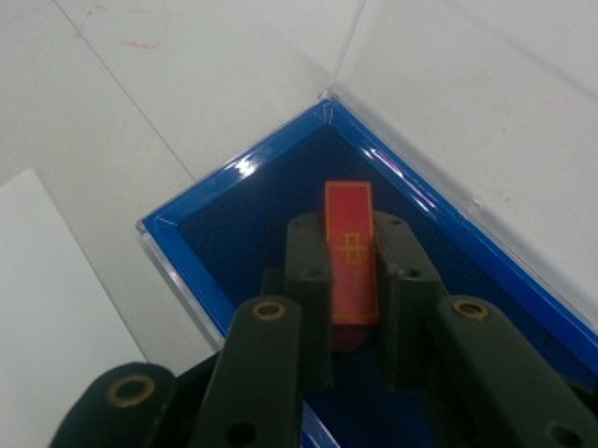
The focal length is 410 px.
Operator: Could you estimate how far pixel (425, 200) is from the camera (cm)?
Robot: 13 centimeters.
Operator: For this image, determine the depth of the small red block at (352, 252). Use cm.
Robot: 9 centimeters.
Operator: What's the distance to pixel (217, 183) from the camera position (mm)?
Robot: 139 millimeters.
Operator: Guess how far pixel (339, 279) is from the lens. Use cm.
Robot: 9 centimeters.
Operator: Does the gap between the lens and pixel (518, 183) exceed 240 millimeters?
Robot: No.
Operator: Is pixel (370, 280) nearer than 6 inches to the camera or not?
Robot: Yes.
